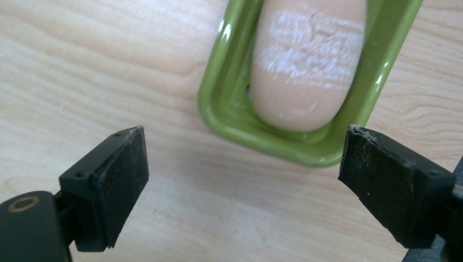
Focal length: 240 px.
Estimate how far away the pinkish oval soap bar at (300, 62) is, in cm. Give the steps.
Real size ~ 5.3 cm
Endpoints: (254, 56), (355, 69)
Size in the image = sqrt((355 - 254)**2 + (69 - 56)**2) = 102 px
Depth = focal length * real size / size in the image = 240 * 5.3 / 102 = 12.5 cm
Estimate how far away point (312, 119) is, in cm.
13.0
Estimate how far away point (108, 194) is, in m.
0.07
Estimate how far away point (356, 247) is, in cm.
18.2
